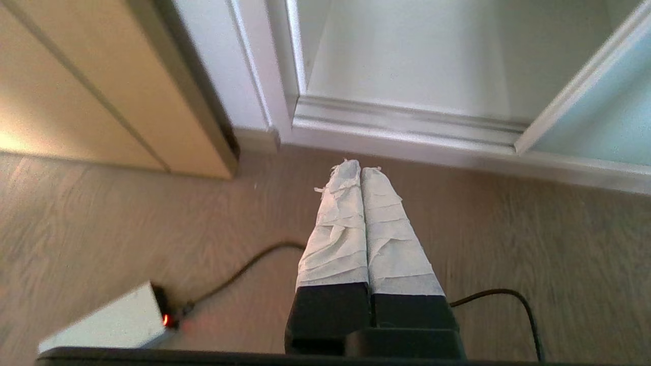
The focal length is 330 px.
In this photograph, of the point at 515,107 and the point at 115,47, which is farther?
the point at 515,107

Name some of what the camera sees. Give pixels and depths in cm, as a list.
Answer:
- red light (166,320): 62.1 cm

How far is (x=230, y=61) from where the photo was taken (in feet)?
1.935

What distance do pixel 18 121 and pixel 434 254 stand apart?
91.1 centimetres

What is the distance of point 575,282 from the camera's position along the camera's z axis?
2.308 feet

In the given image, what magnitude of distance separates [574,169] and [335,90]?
0.596 m

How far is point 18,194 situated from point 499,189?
1.175 m

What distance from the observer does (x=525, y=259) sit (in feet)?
2.382

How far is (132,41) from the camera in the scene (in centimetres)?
42.8

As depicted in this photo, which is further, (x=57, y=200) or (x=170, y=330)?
(x=57, y=200)

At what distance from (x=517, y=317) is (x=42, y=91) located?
98.1 cm

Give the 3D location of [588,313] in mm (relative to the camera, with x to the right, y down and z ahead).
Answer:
(543, 266, 676)

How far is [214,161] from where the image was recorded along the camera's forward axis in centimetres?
71.2

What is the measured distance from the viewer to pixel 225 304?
2.227 feet

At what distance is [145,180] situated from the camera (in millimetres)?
813

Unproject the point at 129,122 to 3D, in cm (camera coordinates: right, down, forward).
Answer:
(-36.2, -11.6, 61.3)

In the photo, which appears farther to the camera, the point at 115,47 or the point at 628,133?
the point at 628,133

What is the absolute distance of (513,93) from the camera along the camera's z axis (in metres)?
0.827
